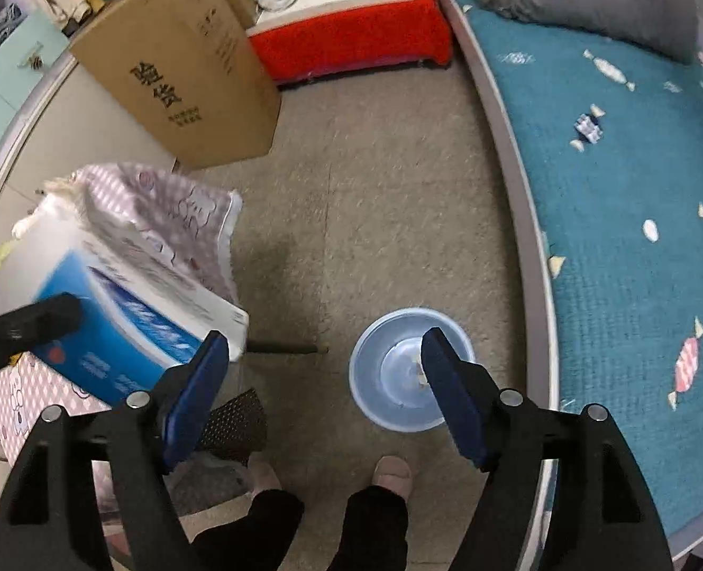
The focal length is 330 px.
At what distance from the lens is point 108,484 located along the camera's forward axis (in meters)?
0.213

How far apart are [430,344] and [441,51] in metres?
1.376

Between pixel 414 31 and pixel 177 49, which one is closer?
pixel 177 49

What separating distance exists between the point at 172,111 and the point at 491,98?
41.92 inches

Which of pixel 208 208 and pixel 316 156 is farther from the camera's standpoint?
pixel 316 156

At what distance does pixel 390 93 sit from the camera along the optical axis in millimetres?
1166

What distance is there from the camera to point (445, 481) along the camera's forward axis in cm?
75.5

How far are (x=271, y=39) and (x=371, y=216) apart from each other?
0.826m

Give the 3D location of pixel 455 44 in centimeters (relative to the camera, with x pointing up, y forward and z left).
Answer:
(107.5, 113.6, -50.8)

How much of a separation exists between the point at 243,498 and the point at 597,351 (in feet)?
3.321

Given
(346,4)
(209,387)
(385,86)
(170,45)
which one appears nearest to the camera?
(209,387)

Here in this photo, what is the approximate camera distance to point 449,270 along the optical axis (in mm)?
921

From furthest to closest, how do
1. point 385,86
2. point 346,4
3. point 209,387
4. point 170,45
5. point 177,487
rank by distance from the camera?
point 385,86
point 346,4
point 170,45
point 177,487
point 209,387

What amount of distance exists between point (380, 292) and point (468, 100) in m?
0.833

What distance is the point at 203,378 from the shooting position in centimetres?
9.0

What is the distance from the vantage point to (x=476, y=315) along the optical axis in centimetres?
86.6

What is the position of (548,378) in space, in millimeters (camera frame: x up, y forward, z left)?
(-154, 434, -313)

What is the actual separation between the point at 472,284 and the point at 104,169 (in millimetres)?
902

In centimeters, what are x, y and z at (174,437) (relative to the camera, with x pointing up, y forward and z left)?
(-3.9, 6.6, 4.3)

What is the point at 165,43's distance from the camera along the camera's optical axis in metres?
0.647

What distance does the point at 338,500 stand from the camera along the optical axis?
0.799 metres

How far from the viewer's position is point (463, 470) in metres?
0.753

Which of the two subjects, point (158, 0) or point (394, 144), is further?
point (394, 144)
